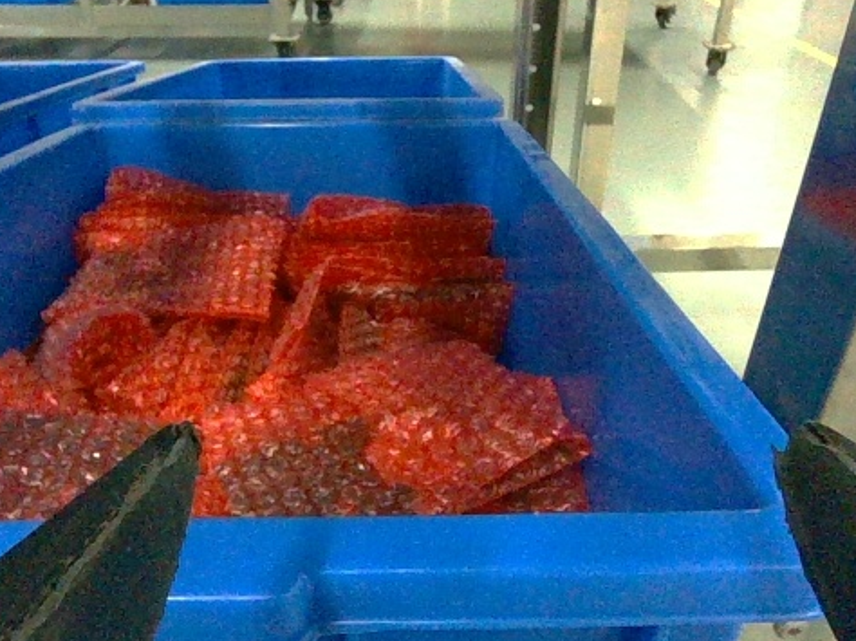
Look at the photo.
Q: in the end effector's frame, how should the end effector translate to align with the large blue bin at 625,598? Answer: 3.1cm right / 5.5cm down.
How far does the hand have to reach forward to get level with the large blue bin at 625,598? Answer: 1.6cm.
